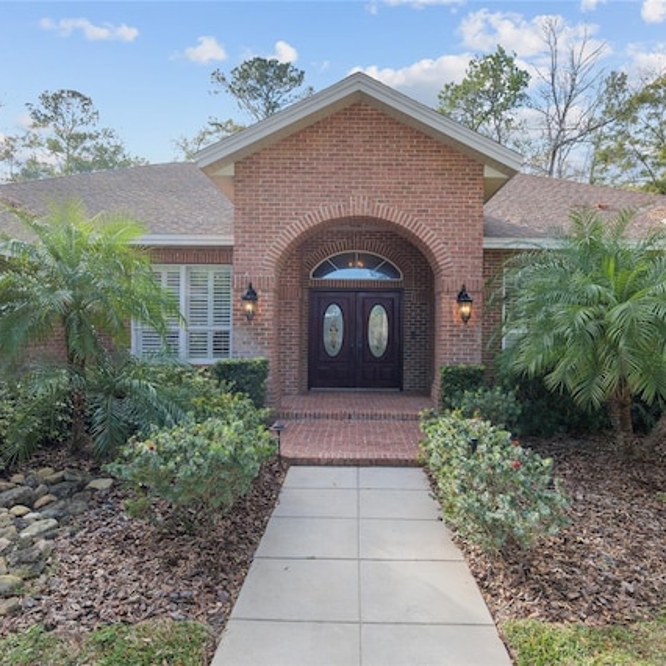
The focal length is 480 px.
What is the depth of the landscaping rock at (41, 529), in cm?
421.1
